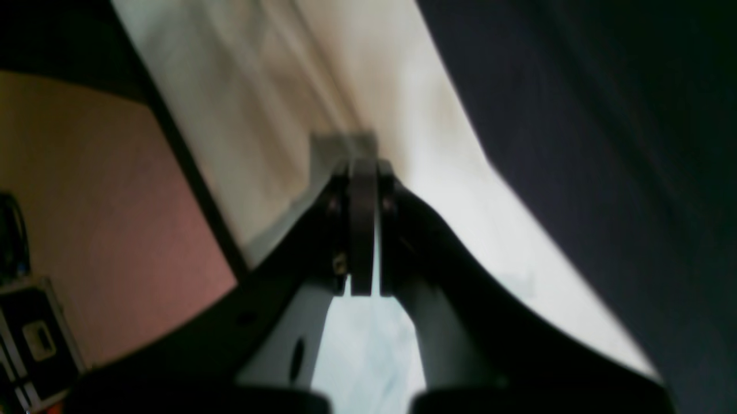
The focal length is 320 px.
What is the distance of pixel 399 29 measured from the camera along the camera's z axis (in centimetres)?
16.1

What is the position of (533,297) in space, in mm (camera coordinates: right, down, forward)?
(81, 44, 155)

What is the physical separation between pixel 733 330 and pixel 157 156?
32.6cm

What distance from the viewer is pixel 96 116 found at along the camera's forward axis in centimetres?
22.4

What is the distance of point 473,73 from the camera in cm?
15.3

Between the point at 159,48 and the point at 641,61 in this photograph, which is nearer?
the point at 641,61

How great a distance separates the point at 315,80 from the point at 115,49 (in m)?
0.15

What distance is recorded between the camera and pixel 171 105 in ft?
0.68

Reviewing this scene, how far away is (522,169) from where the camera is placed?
151 millimetres

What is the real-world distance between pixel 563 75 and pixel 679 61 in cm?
4.4

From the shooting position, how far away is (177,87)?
0.20 m

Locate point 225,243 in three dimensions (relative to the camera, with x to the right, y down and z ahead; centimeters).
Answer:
(-9.3, 2.3, 20.5)

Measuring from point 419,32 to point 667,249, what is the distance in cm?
15.3

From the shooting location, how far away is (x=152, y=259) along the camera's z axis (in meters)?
0.22

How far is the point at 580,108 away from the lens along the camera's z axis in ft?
0.47

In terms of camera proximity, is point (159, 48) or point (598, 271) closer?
point (598, 271)

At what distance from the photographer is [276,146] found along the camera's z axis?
0.19 m

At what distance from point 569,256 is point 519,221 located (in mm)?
28

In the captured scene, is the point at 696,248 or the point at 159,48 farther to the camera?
the point at 159,48

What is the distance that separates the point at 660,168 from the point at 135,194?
0.998ft

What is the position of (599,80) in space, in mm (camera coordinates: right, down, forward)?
(102, -57, 139)
